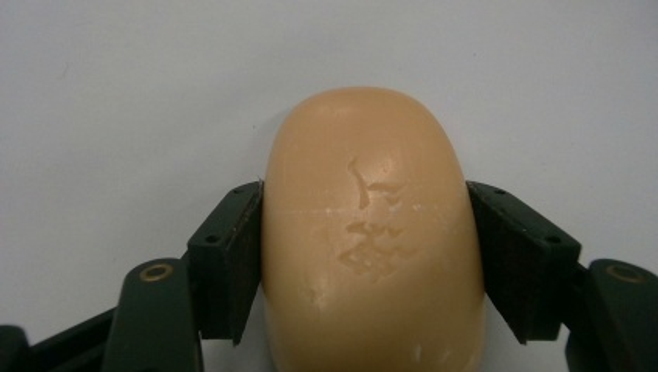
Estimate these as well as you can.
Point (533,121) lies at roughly 12 centimeters from the camera.
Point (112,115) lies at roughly 12 centimeters from the camera.
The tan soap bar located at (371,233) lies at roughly 7 centimeters from the camera.
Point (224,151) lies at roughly 12 centimeters from the camera.
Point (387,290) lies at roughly 7 centimeters from the camera.
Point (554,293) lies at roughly 6 centimeters from the camera.
